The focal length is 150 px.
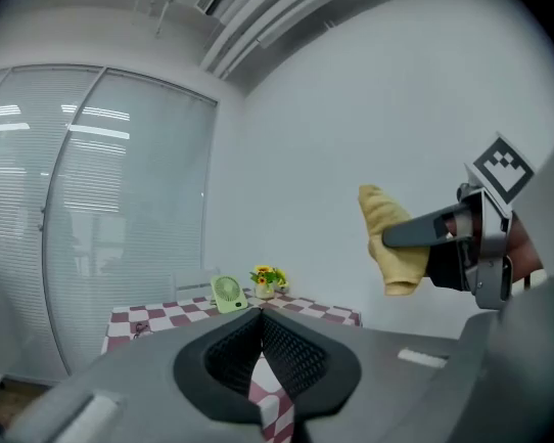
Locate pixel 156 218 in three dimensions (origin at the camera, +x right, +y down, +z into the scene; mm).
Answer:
(-775, -32, 831)

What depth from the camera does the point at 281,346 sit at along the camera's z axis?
74mm

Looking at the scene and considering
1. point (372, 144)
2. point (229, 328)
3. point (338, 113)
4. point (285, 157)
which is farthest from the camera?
point (285, 157)

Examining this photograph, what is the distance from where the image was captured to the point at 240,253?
3.721 ft

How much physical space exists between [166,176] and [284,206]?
838 millimetres

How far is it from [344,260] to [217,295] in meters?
0.542

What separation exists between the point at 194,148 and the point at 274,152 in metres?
0.637

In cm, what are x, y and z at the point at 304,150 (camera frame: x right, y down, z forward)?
(15.9, -40.5, 85.3)

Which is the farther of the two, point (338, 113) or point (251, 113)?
point (251, 113)

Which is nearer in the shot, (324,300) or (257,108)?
(324,300)

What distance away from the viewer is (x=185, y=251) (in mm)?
946

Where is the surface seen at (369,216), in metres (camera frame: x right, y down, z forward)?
(0.121, -0.008, 0.190)

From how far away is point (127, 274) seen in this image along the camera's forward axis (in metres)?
0.645

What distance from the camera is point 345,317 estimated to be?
48.7 centimetres

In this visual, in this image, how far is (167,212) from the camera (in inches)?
34.88

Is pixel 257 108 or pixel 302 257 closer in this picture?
pixel 302 257

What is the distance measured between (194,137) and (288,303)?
1.348m

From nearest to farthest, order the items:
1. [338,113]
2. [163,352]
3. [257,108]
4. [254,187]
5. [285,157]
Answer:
1. [163,352]
2. [338,113]
3. [285,157]
4. [254,187]
5. [257,108]

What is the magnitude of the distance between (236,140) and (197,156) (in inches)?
17.14

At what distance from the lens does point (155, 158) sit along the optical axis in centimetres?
85.1

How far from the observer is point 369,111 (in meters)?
0.609

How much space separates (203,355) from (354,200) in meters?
0.708

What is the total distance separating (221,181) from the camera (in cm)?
119.4
